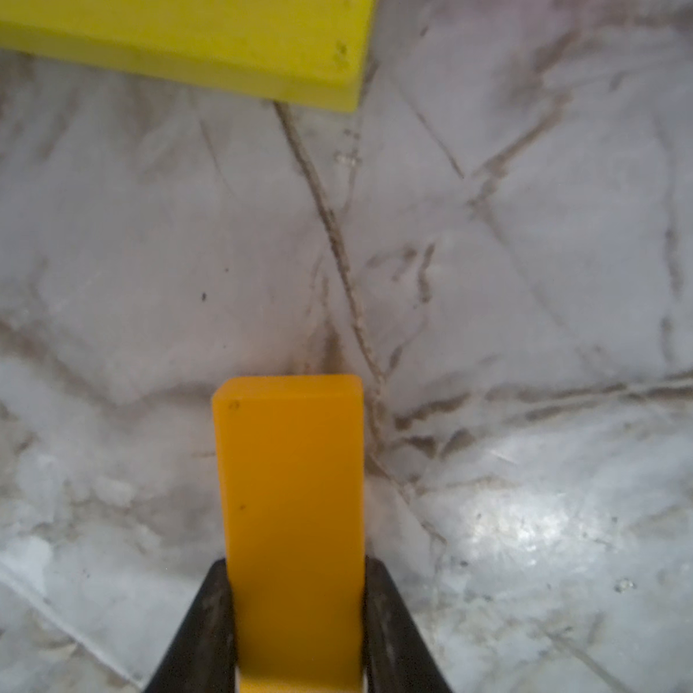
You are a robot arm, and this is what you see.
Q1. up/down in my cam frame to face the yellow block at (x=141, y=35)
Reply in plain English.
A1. It's up.

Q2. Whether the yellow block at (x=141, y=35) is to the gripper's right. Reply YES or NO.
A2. NO

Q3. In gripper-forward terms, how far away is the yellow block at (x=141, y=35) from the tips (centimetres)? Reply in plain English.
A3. Approx. 2.3 cm.

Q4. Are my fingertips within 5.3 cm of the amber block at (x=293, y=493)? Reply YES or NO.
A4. YES

